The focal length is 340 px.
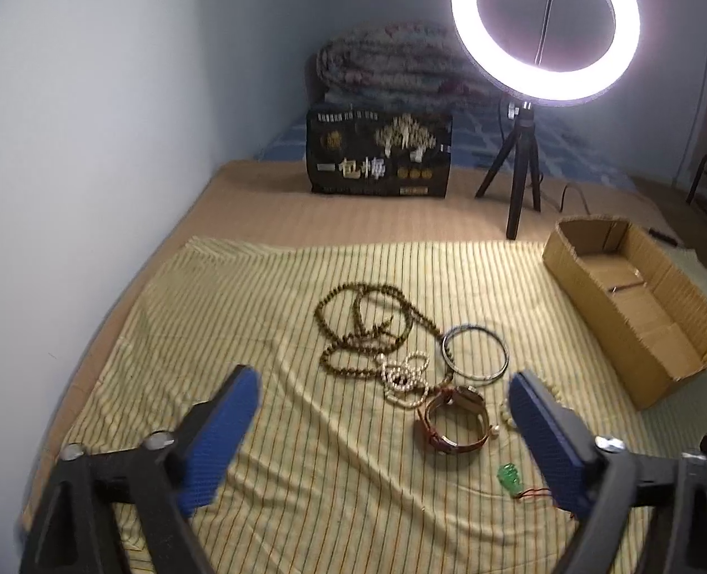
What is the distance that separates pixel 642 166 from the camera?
4.784 feet

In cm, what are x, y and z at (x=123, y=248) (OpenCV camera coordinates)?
(-34.0, -5.3, 41.9)

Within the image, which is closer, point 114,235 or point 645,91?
point 114,235

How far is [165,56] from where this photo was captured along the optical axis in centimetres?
40.0

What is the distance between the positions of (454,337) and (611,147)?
1977mm

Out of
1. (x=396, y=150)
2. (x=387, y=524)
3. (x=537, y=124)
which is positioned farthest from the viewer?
(x=537, y=124)

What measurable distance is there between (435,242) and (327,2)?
132.0cm

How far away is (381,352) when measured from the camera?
33.6 centimetres

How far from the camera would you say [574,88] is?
33.5 centimetres

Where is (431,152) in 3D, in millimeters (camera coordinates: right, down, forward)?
(123, -217, 515)

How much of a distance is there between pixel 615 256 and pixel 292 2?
3.642 feet

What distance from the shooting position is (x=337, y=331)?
36.0cm

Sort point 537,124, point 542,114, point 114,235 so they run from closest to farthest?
1. point 114,235
2. point 537,124
3. point 542,114

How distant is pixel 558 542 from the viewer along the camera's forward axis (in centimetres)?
18.0

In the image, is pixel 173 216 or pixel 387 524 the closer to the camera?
pixel 387 524

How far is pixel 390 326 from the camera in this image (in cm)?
36.1

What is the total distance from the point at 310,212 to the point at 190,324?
26.6 centimetres

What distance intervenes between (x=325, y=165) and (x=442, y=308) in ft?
1.046

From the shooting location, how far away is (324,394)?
0.306 m

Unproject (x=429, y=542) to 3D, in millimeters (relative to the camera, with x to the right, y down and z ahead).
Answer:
(53, 196, 203)

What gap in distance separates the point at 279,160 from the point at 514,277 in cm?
59.8

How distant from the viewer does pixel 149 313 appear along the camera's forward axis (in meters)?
0.376

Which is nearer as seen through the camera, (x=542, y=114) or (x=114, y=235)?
(x=114, y=235)
